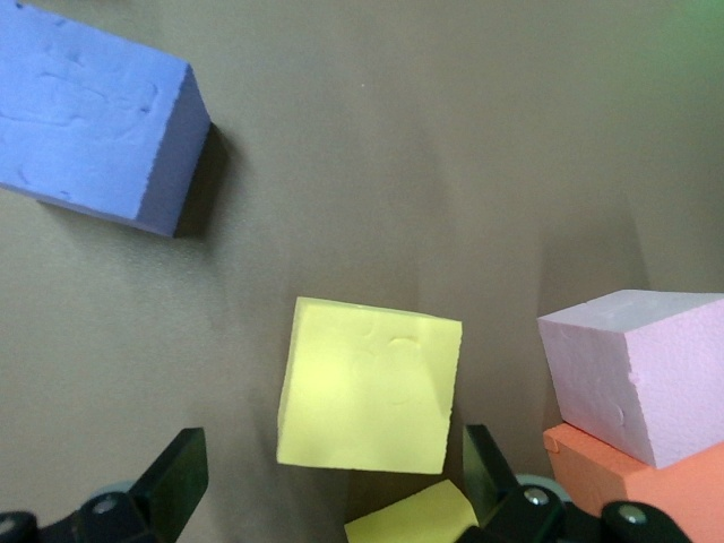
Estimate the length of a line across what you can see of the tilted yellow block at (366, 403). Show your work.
Actual span ≈ 6.0 cm
Edges: (357, 469), (379, 308)
Apparent span = sqrt((379 - 357)^2 + (469 - 308)^2) = 162 px
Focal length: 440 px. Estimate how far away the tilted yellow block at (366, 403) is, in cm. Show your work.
Distance from the camera = focal length * actual span / apparent span = 440 * 6.0 / 162 = 16.3 cm
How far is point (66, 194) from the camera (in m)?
0.14
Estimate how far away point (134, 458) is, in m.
0.20
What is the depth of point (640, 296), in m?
0.22
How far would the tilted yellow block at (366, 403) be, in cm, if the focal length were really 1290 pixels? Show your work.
Distance from the camera = focal length * actual span / apparent span = 1290 * 6.0 / 162 = 47.8 cm
